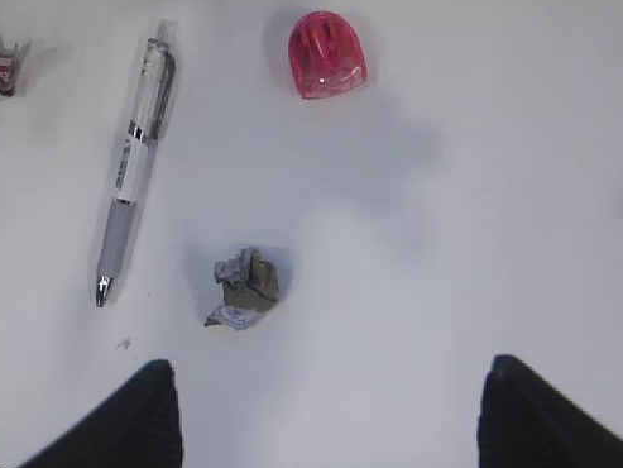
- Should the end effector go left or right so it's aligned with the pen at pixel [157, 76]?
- Left.
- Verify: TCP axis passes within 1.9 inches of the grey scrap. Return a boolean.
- False
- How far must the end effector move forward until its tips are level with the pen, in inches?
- Approx. 9.0 inches.
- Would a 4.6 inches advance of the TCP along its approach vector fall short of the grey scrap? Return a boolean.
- True
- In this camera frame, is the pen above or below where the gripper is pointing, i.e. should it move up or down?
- Up.
